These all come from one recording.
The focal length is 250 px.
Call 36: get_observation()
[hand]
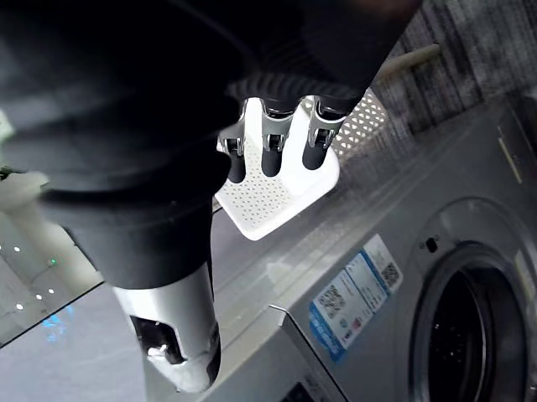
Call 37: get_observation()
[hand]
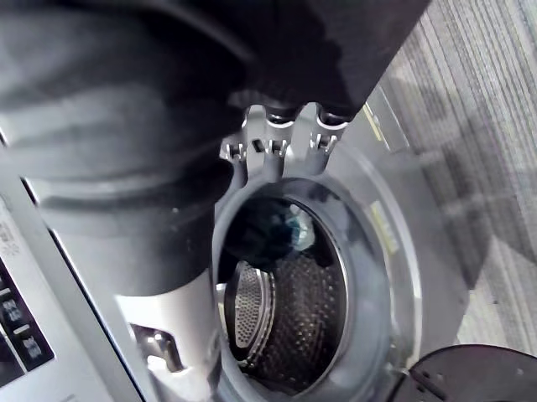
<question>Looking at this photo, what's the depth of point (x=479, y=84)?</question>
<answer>about 44.9 cm</answer>
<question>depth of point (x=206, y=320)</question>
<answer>about 7.2 cm</answer>
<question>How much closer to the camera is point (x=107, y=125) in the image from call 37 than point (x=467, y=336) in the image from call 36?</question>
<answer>38.5 cm</answer>
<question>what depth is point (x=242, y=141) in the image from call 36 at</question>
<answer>about 16.3 cm</answer>
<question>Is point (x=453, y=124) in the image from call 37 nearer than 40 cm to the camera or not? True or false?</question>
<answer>false</answer>
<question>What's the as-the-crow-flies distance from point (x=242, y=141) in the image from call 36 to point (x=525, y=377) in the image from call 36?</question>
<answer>about 62.2 cm</answer>
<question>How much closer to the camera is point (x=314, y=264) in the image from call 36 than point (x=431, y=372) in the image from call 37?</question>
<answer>5.0 cm</answer>
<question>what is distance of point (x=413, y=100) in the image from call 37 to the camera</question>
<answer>about 53.1 cm</answer>
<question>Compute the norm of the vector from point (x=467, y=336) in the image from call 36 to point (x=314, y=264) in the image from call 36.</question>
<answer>about 34.4 cm</answer>
